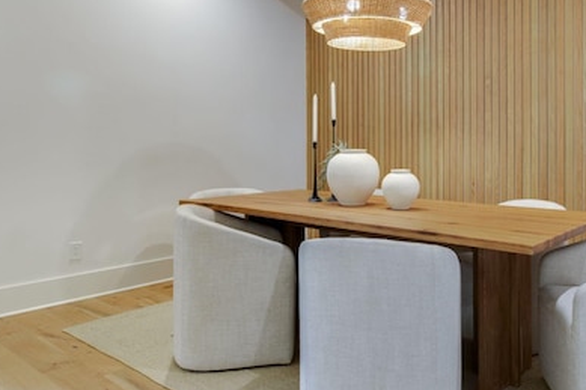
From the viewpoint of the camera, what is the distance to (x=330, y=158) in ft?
8.52

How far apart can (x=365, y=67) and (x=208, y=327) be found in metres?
2.82

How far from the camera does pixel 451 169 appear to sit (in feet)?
12.7

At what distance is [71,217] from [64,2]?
54.9 inches

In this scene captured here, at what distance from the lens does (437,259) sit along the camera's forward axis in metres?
1.55

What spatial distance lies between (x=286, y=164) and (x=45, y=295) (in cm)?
218

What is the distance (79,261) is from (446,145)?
270 centimetres

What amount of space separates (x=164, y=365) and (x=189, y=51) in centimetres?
247

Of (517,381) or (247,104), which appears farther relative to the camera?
(247,104)

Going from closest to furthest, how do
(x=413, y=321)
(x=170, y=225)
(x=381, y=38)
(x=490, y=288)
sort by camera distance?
(x=413, y=321)
(x=490, y=288)
(x=381, y=38)
(x=170, y=225)

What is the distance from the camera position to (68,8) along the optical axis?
350 centimetres

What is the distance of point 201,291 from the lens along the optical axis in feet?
7.85

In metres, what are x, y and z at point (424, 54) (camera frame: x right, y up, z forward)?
(1.05, 1.12, 3.98)

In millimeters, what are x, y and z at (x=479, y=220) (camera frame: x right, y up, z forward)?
(724, -100, 1949)

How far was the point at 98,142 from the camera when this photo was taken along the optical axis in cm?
371

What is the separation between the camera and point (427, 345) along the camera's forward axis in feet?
5.19

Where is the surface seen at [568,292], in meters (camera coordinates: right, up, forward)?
(1.09, -0.39, 1.97)

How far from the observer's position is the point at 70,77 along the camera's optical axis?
11.6 ft

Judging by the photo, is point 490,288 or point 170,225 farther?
point 170,225

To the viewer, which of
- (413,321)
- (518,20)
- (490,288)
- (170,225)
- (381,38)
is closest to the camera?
(413,321)

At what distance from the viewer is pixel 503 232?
1.68 m

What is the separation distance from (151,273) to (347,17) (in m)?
2.56

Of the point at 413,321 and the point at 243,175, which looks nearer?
the point at 413,321
